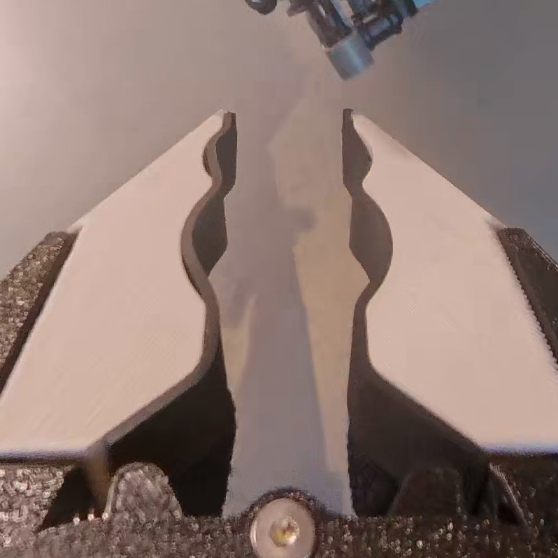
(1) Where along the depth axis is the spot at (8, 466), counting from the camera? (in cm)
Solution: 6.8 centimetres
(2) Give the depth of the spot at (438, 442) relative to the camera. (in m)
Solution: 0.070 metres
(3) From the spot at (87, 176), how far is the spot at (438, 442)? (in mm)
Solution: 163 millimetres
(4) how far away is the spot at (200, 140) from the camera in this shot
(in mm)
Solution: 117 millimetres
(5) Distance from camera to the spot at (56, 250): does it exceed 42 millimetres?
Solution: Yes
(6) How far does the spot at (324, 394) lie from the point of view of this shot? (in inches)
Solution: 7.3 inches
